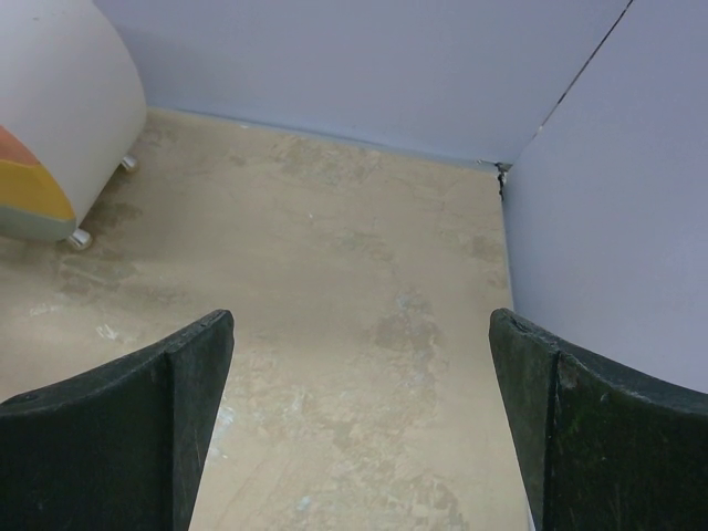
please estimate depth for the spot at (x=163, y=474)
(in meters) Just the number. 0.098
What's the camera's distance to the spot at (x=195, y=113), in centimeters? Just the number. 65.9
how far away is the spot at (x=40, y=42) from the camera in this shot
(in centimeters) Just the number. 36.9
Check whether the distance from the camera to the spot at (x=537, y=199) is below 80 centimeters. yes
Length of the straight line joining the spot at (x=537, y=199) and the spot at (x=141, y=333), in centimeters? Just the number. 56.3
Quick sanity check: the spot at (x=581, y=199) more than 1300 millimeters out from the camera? no
